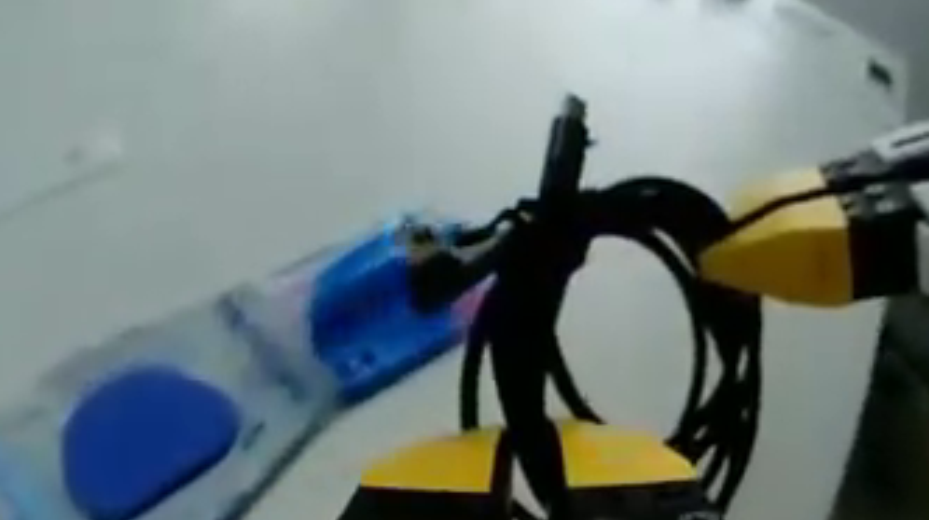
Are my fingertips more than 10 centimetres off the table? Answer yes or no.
yes
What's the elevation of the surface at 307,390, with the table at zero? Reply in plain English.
It's 1.7 centimetres up.
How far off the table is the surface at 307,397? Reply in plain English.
Its height is 1.5 centimetres.
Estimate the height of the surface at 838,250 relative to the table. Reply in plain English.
It's 23.2 centimetres up.
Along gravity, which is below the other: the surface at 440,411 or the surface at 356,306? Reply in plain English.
It's the surface at 440,411.
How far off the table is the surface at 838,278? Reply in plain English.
It's 22.6 centimetres up.
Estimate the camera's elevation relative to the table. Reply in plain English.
It's 31.0 centimetres up.
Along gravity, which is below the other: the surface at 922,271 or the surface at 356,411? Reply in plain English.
It's the surface at 356,411.
